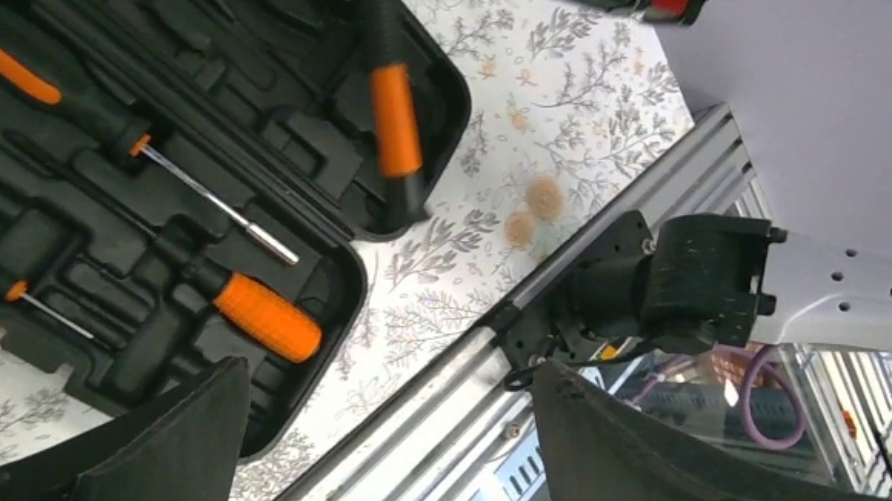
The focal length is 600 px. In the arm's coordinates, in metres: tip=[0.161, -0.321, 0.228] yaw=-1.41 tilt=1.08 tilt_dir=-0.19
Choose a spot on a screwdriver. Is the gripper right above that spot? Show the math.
Screwdriver: pixel (46, 72)
Where the gripper would land: (184, 363)
Offset right in the image ≈ -0.074 m
Offset up in the image ≈ 0.135 m
Image right, in the arm's axes = (cos(yaw), sin(yaw)) = (cos(-1.41), sin(-1.41)) = (0.160, -0.987)
Image up, in the arm's axes = (-sin(yaw), cos(yaw)) = (0.987, 0.160)
Move = offset right · image right + offset up · image up = -0.074 · (0.160, -0.987) + 0.135 · (0.987, 0.160) = (0.121, 0.095) m
Goal = tip + move = (0.161, -0.321) + (0.121, 0.095) = (0.282, -0.226) m
Length of the move = √(0.121² + 0.095²) = 0.154 m
Lined up (within 0.02 m)? 0.154 ≥ 0.02, so no
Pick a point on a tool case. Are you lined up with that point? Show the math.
Tool case: pixel (220, 26)
Where the gripper would land: (184, 363)
Offset right in the image ≈ 0.010 m
Offset up in the image ≈ 0.191 m
Image right, in the arm's axes = (cos(yaw), sin(yaw)) = (cos(-1.41), sin(-1.41)) = (0.160, -0.987)
Image up, in the arm's axes = (-sin(yaw), cos(yaw)) = (0.987, 0.160)
Move = offset right · image right + offset up · image up = 0.010 · (0.160, -0.987) + 0.191 · (0.987, 0.160) = (0.190, 0.021) m
Goal = tip + move = (0.161, -0.321) + (0.190, 0.021) = (0.351, -0.300) m
Length of the move = √(0.190² + 0.021²) = 0.191 m
Lined up (within 0.02 m)? 0.191 ≥ 0.02, so no
